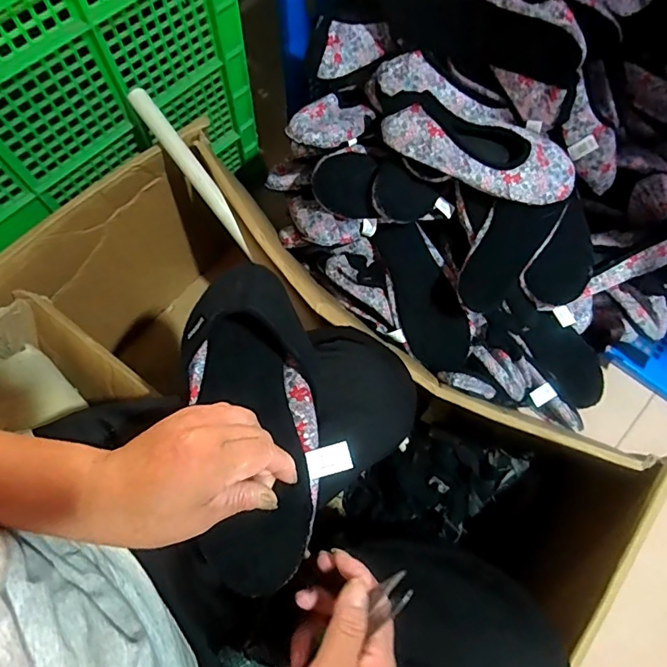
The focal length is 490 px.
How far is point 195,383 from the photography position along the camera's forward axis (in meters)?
0.40

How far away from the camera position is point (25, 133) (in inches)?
21.59

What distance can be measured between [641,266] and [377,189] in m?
0.40

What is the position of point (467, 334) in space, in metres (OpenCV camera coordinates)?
(0.189, 0.001, 0.685)

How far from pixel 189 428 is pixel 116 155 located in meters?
0.50

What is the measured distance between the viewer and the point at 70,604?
1.007ft

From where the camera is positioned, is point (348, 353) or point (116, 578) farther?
point (348, 353)

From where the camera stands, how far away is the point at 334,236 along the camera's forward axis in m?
0.68

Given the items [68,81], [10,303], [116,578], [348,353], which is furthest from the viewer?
[10,303]

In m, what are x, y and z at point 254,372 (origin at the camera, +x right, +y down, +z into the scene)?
(-0.066, 0.033, 0.407)

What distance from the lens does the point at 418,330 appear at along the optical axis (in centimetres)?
70.2

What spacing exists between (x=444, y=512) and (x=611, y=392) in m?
0.39

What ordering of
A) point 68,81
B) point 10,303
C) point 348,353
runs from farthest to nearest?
point 10,303 > point 68,81 > point 348,353

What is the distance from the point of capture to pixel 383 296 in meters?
0.73

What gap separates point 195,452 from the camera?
0.976 feet

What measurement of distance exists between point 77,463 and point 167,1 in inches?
21.12

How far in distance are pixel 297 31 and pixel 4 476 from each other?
0.75 m

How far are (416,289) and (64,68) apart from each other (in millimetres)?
505

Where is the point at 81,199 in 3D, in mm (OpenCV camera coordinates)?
(-312, -166, 601)

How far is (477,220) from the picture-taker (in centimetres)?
68.2

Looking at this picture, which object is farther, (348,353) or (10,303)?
(10,303)

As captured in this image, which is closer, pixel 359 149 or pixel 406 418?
pixel 406 418

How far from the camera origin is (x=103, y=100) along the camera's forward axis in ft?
1.94
